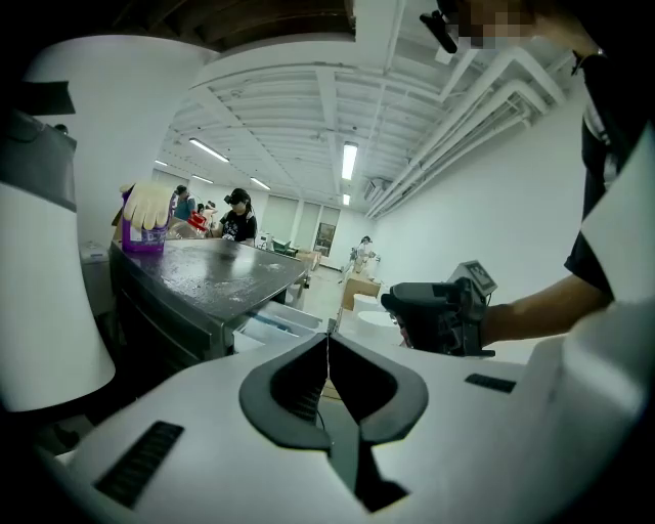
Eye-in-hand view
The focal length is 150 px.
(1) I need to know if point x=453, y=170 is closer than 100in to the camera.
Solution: yep
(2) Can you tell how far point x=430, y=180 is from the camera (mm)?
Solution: 2117
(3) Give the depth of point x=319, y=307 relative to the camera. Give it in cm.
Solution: 289.1
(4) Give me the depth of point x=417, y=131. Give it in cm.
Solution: 145.4
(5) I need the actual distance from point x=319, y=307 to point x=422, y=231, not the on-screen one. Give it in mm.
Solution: 2235
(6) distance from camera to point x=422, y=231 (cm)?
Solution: 217.4
